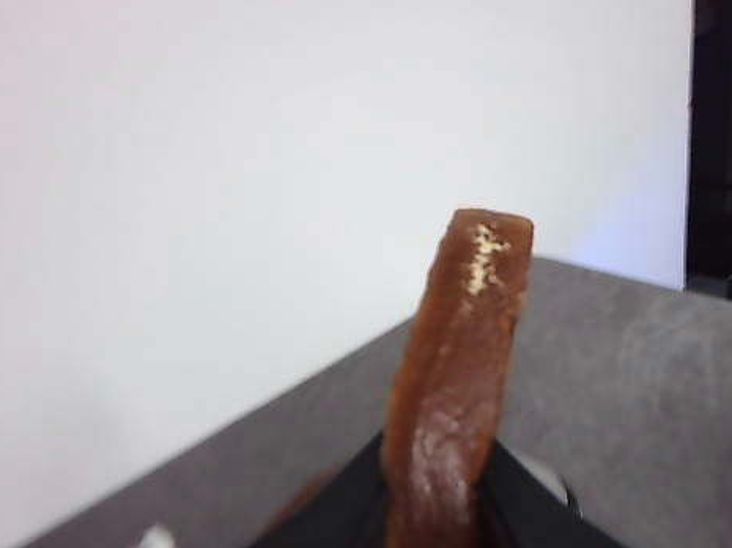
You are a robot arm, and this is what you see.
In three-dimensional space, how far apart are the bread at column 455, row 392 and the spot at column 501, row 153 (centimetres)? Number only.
102.2
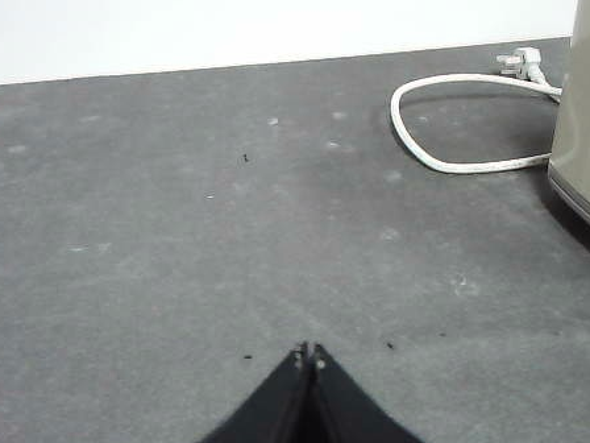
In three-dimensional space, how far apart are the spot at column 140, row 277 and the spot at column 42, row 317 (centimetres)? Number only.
5.9
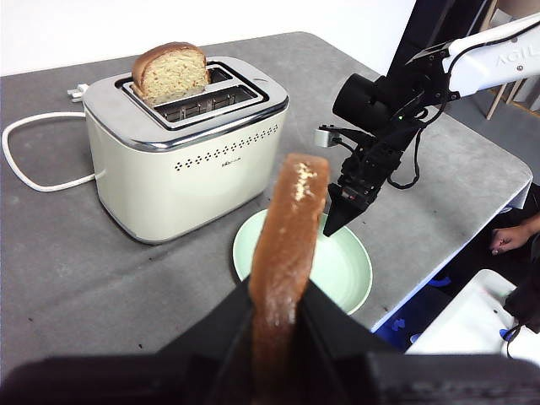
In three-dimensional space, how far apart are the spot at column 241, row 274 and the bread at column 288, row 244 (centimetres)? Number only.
41.3
